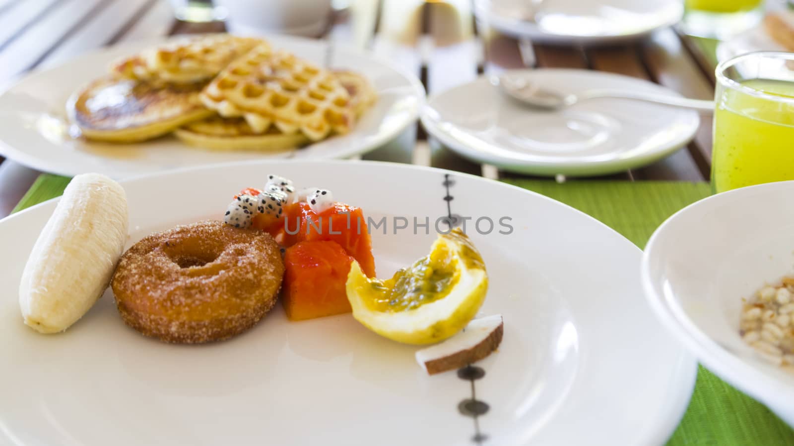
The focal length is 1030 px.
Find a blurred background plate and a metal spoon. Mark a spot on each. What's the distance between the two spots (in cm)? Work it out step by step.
Blurred background plate: pixel (560, 130), depth ≈ 60.5 cm
Metal spoon: pixel (570, 98), depth ≈ 63.3 cm
Offset in the image plane ≈ 2.5 cm
Depth offset = 63.3 − 60.5 = 2.8 cm
Distance = √(offset in the image plane² + depth offset²) = √(2.5² + 2.8²) = 3.8 cm
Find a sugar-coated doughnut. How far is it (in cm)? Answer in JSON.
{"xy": [198, 282], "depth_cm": 43.3}
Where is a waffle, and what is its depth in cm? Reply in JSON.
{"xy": [280, 95], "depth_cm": 60.8}
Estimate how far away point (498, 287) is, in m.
0.45
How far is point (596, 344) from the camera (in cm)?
41.4
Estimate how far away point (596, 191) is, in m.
0.54
